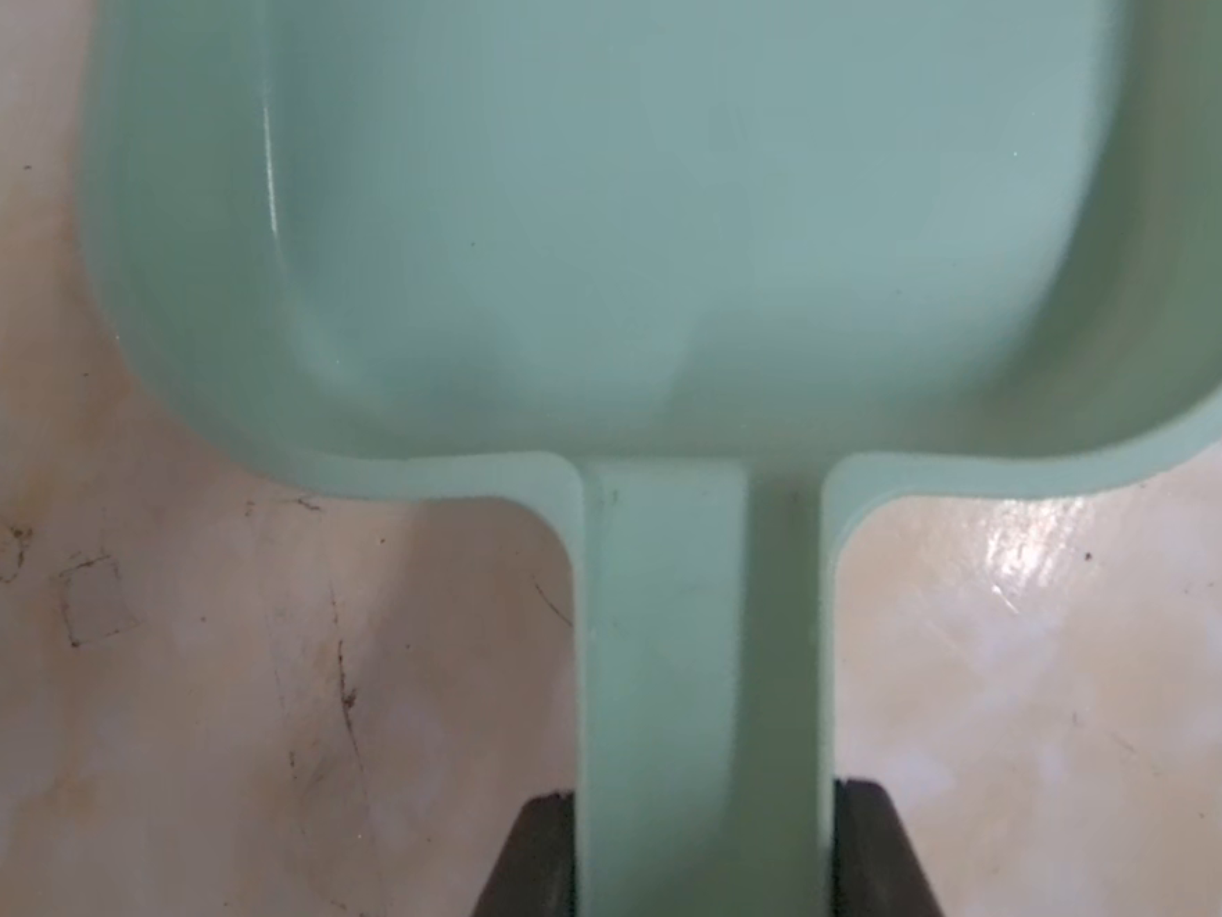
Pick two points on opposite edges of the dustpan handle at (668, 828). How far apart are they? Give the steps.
Actual size ≈ 2.1 cm
Opposite edges: (579, 828), (828, 828)
Apparent size = 828 - 579 = 249 px
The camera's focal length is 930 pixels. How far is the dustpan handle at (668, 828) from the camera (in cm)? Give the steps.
Distance from the camera = focal length · actual size / apparent size = 930 · 2.1 / 249 = 7.8 cm
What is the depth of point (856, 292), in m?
0.136
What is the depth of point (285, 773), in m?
0.154
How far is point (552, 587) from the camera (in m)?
0.149
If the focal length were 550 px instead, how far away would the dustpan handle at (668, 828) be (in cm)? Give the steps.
Distance from the camera = focal length · actual size / apparent size = 550 · 2.1 / 249 = 4.6 cm
